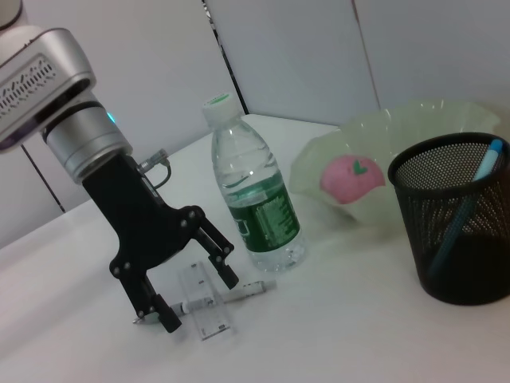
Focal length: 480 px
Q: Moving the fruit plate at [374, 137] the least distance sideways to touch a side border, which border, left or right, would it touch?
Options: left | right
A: right
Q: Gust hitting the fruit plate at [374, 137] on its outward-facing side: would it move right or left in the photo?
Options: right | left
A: left
